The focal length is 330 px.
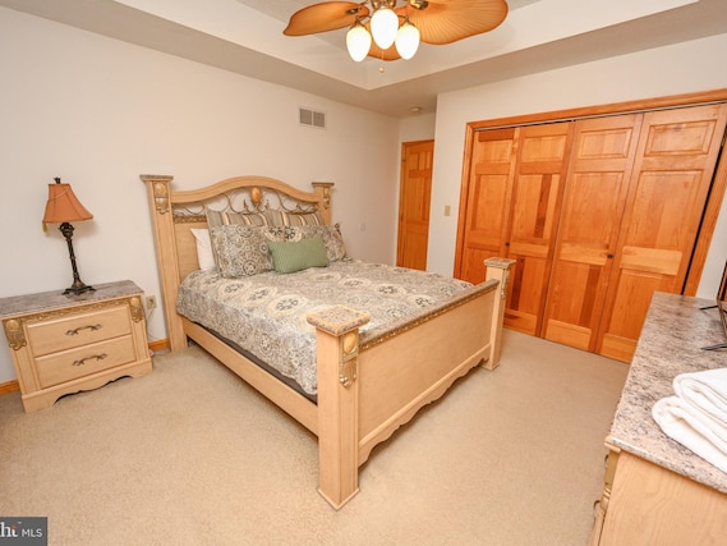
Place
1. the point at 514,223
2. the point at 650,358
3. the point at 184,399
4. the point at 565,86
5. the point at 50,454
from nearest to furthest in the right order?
the point at 650,358 < the point at 50,454 < the point at 184,399 < the point at 565,86 < the point at 514,223

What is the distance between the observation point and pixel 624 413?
0.82 m

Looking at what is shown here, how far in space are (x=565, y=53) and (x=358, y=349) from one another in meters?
2.70

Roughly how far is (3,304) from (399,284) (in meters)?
2.50

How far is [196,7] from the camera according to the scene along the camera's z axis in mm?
2175

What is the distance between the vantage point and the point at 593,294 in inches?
112

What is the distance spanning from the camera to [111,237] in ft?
8.28

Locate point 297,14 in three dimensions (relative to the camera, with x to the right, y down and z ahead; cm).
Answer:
(-31, -122, 156)

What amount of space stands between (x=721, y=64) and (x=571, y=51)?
901mm

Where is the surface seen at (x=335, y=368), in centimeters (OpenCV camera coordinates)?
(-11, 37, 128)

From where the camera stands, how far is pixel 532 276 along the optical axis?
10.4 feet

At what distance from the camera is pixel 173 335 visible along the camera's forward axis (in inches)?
110

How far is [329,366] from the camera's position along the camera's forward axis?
1.30 meters

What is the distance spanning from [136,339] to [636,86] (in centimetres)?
412

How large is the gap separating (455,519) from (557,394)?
52.6 inches

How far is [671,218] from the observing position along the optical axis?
2.44 m

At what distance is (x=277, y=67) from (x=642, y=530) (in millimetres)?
3392

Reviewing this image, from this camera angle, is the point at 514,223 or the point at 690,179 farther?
the point at 514,223

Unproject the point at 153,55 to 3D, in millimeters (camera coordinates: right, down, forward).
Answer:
(-1582, -1641, 2508)

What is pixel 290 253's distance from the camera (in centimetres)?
273

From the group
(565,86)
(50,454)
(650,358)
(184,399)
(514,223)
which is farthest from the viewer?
(514,223)

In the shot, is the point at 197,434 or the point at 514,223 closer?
the point at 197,434

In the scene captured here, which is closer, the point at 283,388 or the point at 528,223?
the point at 283,388
